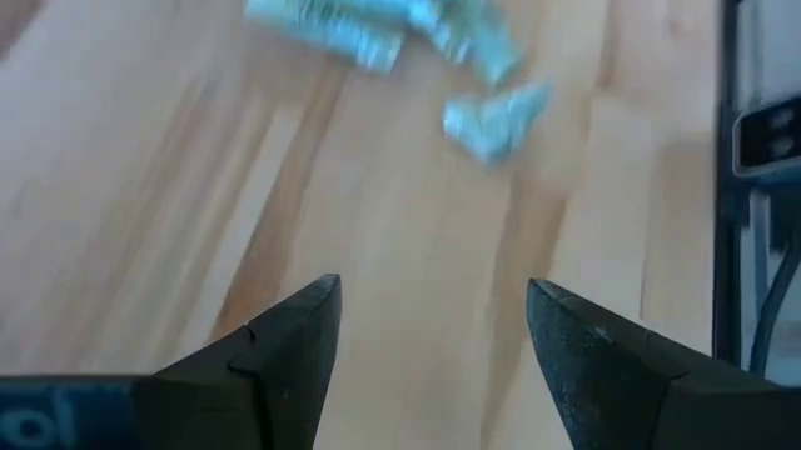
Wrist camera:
### From the wrist camera view, is the sachets at pixel (493,119) on the gripper's left side?
No.

### How far forward of the tool tip is the sachets at pixel (493,119), along the tool axis in cm? No need to be exact. Digits only.
8

### Q: Based on the wrist camera image, which vertical direction must the end effector shift to point directly at the sachets at pixel (493,119)?
up

